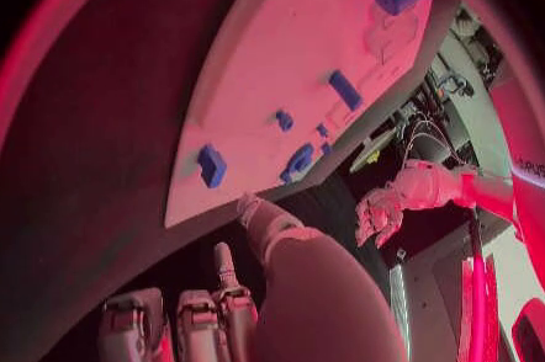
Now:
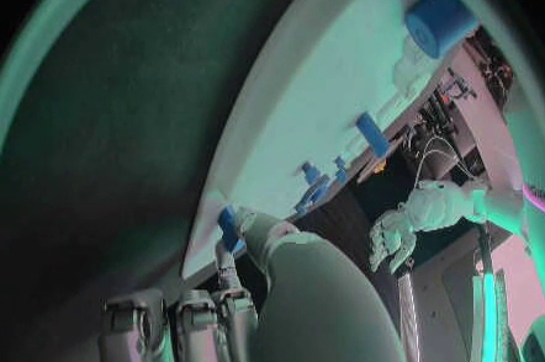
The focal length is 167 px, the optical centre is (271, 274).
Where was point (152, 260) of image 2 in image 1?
[135, 197]
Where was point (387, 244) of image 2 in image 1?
[374, 221]
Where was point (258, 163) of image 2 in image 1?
[229, 98]
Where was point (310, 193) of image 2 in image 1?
[293, 161]
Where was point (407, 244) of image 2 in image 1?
[393, 220]
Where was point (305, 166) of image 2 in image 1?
[279, 114]
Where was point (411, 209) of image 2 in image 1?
[398, 187]
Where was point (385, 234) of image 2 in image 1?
[371, 211]
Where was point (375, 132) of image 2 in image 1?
[347, 88]
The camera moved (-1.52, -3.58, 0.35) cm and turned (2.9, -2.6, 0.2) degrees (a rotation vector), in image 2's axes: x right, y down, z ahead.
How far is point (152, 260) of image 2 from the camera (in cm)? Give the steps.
In image 1: (135, 197)
Lens distortion: too large to triangulate
Estimated depth ≈ 10.5 cm
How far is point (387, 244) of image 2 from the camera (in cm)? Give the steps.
In image 1: (374, 221)
Lens distortion: too large to triangulate
Estimated depth ≈ 36.7 cm
